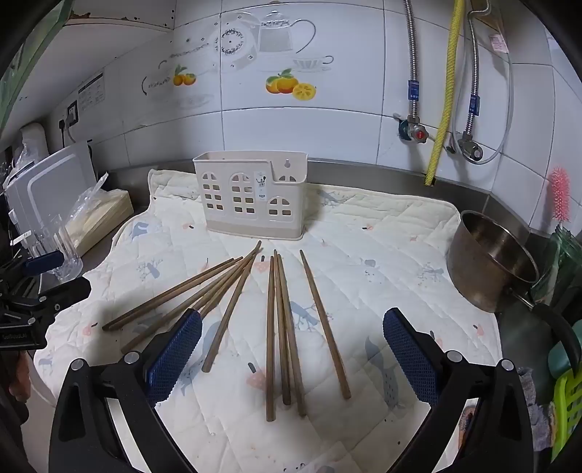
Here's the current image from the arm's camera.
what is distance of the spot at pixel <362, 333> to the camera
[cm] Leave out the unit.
24.0
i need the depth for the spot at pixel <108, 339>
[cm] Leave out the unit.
20.8
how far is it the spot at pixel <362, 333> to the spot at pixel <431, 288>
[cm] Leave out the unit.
14.7
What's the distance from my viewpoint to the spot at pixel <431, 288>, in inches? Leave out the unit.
11.4
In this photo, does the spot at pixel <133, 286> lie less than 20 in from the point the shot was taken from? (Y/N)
Y
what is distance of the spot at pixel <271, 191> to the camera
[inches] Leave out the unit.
13.4
